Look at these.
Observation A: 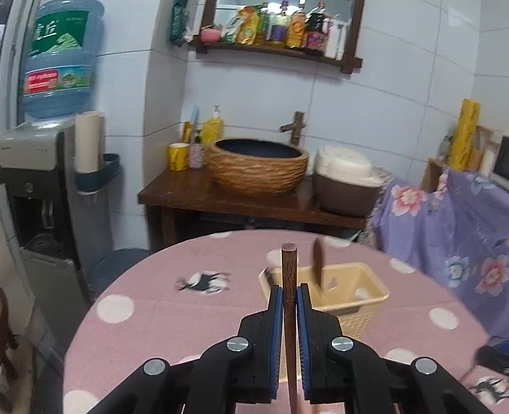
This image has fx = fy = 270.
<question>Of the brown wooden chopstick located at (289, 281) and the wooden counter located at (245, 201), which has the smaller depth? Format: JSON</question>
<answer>{"estimate": "brown wooden chopstick"}</answer>
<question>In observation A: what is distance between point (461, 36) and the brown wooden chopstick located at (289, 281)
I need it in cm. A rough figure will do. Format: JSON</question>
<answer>{"estimate_cm": 165}</answer>
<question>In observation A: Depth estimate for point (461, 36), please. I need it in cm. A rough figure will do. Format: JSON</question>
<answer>{"estimate_cm": 91}</answer>
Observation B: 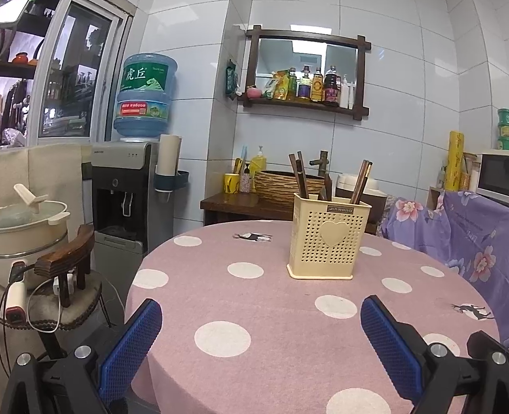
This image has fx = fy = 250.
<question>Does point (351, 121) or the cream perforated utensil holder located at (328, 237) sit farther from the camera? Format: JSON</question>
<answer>{"estimate": "point (351, 121)"}</answer>
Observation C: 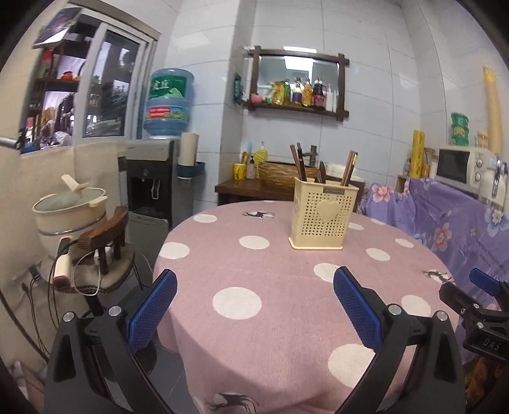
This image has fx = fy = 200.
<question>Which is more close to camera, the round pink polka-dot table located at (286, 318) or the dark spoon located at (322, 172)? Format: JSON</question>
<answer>{"estimate": "round pink polka-dot table"}</answer>
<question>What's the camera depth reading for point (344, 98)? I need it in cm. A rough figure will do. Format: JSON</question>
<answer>{"estimate_cm": 114}</answer>
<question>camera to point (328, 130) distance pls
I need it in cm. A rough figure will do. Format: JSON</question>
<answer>{"estimate_cm": 128}</answer>
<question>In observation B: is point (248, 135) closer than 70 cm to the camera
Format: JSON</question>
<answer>{"estimate": false}</answer>
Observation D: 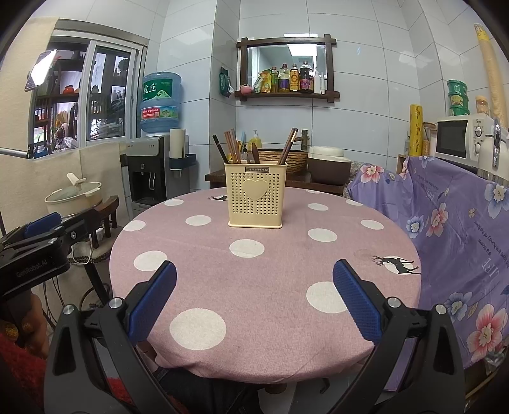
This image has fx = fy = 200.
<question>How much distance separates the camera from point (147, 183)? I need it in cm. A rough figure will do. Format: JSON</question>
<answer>{"estimate_cm": 108}</answer>
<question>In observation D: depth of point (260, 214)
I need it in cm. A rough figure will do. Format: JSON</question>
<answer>{"estimate_cm": 47}</answer>
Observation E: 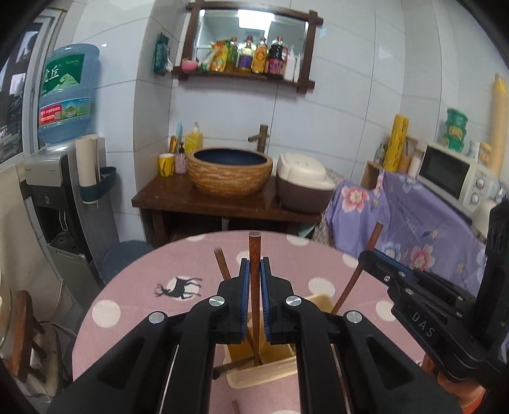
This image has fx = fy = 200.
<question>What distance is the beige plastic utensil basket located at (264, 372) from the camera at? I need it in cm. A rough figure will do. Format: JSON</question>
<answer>{"estimate_cm": 17}</answer>
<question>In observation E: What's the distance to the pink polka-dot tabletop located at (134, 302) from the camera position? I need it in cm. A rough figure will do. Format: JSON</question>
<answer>{"estimate_cm": 32}</answer>
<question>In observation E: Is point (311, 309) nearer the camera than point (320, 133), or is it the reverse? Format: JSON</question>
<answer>{"estimate": "point (311, 309)"}</answer>
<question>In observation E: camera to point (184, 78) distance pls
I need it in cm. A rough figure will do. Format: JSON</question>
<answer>{"estimate_cm": 83}</answer>
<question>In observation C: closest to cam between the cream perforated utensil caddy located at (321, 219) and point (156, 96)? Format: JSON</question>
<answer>{"estimate": "cream perforated utensil caddy located at (321, 219)"}</answer>
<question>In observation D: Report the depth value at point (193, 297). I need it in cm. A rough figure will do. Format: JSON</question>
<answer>{"estimate_cm": 25}</answer>
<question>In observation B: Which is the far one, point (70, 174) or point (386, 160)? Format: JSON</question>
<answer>{"estimate": "point (386, 160)"}</answer>
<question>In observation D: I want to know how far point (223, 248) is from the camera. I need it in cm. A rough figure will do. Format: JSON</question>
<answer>{"estimate_cm": 39}</answer>
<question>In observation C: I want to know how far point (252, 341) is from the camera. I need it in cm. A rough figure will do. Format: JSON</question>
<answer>{"estimate_cm": 20}</answer>
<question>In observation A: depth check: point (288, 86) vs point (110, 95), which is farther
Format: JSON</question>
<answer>{"estimate": "point (288, 86)"}</answer>
